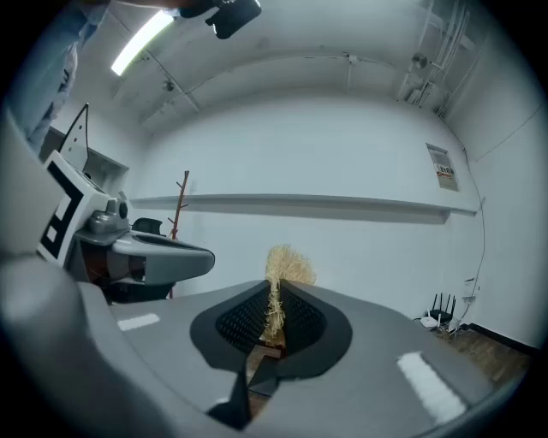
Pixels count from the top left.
Input: What's the range from the camera to the spot at pixel (x=247, y=101)? Roughly is fine. Write numbers in words.
Output: One hundred forty-eight centimetres.
Input: I'd like to know the distance between the spot at pixel (x=218, y=136) and the spot at pixel (x=247, y=101). Roughly is fine. Write numbers in words.
Output: Seventy-two centimetres.
Input: Check whether the distance from the camera to the spot at pixel (x=212, y=121) is below 300 centimetres.
Output: Yes.
Input: How far does the spot at pixel (x=312, y=167) lie from the point of view of this shot? Roughly is fine. Write numbers in words.
Output: One hundred four centimetres.
Input: Quick sanity check: the spot at pixel (x=290, y=225) more than 80 centimetres out from the camera?
Output: Yes.
Input: The spot at pixel (x=218, y=136) or the spot at pixel (x=348, y=128): which one is farther away from the camera?
Output: The spot at pixel (x=218, y=136).
Input: How far away from the viewer does the spot at pixel (x=201, y=180) sit? Roughly is fine. Write numbers in words.
Output: One hundred thirty-three centimetres.
